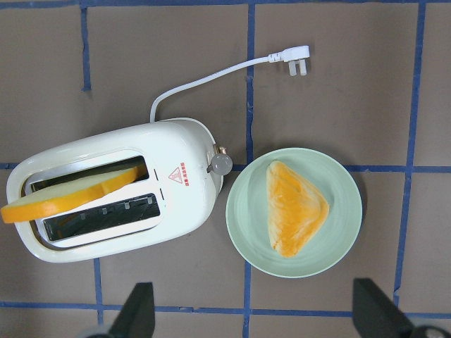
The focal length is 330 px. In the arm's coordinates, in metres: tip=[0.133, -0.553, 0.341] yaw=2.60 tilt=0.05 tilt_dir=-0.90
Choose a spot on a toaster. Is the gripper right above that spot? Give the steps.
Toaster: at (68, 232)
Going straight down, the gripper lands at: (245, 186)
Error right in the picture ≈ -0.208 m
Error up in the picture ≈ -0.032 m
Picture right, in the arm's axes = (cos(yaw), sin(yaw)) = (cos(2.60), sin(2.60)) = (-0.857, 0.516)
Picture up, in the arm's axes = (-sin(yaw), cos(yaw)) = (-0.516, -0.857)
Move = error right × picture right + error up × picture up = -0.208 × (-0.857, 0.516) + (-0.032) × (-0.516, -0.857) = (0.195, -0.080) m
Target = tip + move = (0.133, -0.553) + (0.195, -0.080) = (0.328, -0.633) m
Length of the move = √(0.195² + (-0.080)²) = 0.211 m
Lined up (within 0.02 m)? 0.211 ≥ 0.02, so no
